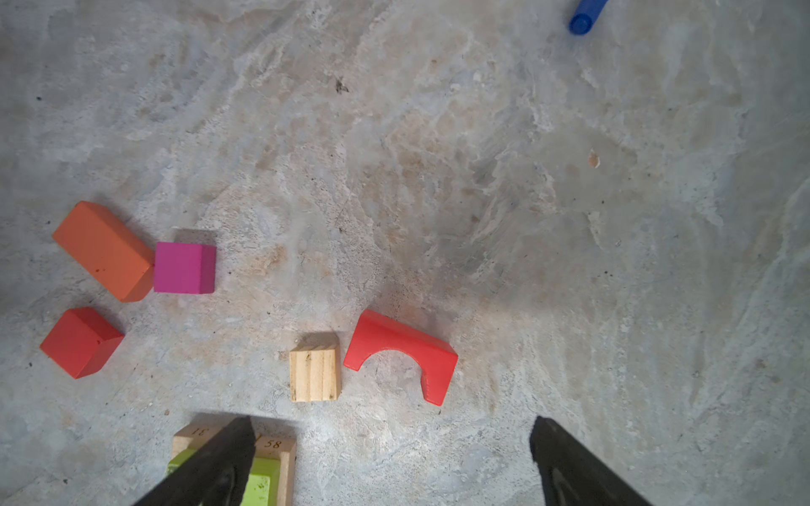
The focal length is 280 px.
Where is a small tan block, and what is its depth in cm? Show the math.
Position in the image: (313, 361)
Opposite edges: (290, 375), (339, 371)
Size in the image = √((339 − 290)² + (375 − 371)²) = 49 px
Physical size ≈ 3.1 cm
Depth = focal length × physical size ÷ size in the image = 280 × 3.1 ÷ 49 = 17.7 cm
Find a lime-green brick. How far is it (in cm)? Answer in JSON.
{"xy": [263, 480], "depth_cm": 16.3}
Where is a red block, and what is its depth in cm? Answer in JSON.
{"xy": [82, 340], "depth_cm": 17.9}
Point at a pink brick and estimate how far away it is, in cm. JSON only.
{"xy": [184, 262], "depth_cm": 17.8}
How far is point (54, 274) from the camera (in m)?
0.196
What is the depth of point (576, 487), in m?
0.068
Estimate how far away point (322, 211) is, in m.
0.192
